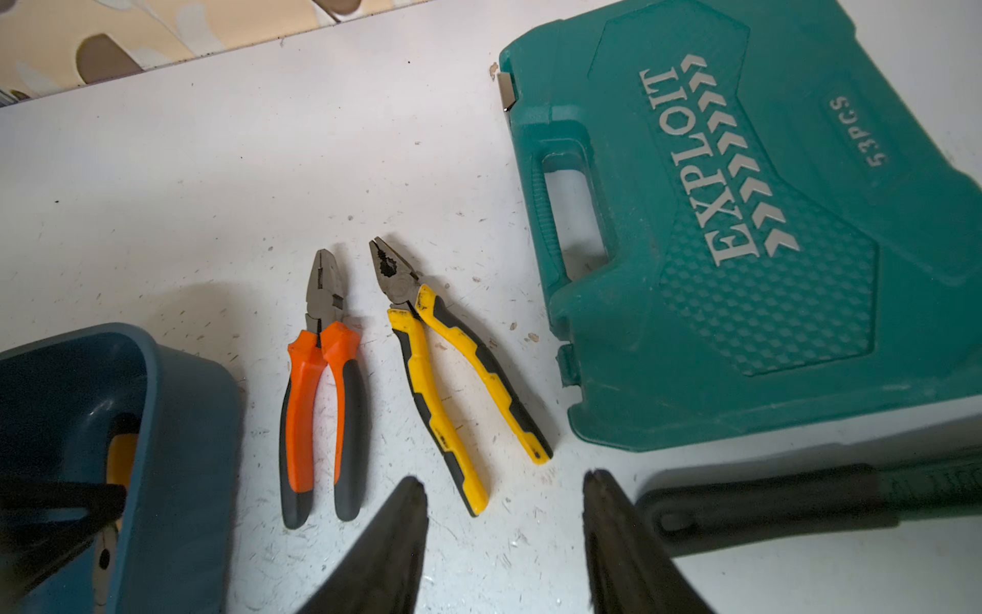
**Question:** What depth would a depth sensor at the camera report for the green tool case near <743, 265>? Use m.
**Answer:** ~0.154 m

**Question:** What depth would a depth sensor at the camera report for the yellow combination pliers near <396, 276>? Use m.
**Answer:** ~0.234 m

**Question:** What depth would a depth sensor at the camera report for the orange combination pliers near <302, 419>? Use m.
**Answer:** ~0.216 m

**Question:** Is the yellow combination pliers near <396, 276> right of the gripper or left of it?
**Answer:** left

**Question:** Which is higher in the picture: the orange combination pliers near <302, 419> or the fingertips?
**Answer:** the orange combination pliers near <302, 419>

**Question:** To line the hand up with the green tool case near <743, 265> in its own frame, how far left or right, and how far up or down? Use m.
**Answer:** right by 0.105 m, up by 0.033 m

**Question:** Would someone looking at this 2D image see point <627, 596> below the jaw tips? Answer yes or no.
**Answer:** yes

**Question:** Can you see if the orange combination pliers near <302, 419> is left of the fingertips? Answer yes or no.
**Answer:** yes

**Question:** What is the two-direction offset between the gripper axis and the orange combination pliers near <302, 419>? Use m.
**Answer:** left by 0.128 m, down by 0.070 m

